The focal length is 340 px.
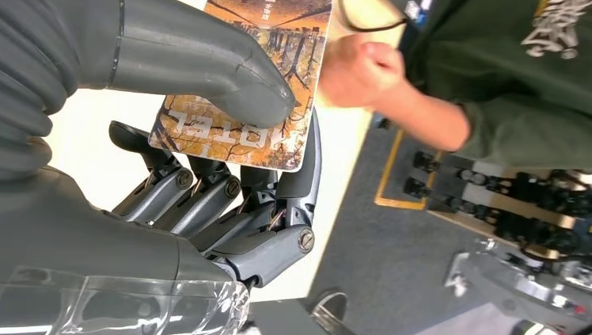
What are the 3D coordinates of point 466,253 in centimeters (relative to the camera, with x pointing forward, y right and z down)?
(263.3, 129.9, 65.8)

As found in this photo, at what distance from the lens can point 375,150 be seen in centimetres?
168.3

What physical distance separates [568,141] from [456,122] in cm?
14.7

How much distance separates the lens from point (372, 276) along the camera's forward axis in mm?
1967

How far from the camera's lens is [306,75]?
5.02 inches

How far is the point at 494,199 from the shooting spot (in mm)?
1674

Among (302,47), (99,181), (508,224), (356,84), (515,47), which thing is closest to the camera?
(302,47)

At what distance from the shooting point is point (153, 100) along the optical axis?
27.9cm

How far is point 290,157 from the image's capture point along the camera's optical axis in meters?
0.119

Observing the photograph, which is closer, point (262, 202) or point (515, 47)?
point (262, 202)

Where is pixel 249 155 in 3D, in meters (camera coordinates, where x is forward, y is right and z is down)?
(0.119, -0.016, -0.004)

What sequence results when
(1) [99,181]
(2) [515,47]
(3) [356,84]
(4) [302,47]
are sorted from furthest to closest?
(2) [515,47]
(3) [356,84]
(1) [99,181]
(4) [302,47]

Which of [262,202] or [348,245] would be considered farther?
[348,245]

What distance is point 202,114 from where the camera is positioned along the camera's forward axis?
0.123 metres

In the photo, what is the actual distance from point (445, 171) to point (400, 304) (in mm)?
939

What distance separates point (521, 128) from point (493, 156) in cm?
5.1

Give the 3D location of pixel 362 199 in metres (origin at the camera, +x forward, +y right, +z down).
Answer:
(1.719, 0.329, 0.162)

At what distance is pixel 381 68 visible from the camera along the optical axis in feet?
1.187

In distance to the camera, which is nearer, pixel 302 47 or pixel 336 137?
pixel 302 47

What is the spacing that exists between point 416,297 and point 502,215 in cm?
102.9

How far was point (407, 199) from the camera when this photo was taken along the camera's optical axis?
1.996 metres

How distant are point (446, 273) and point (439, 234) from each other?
438mm

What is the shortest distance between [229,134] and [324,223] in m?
0.360
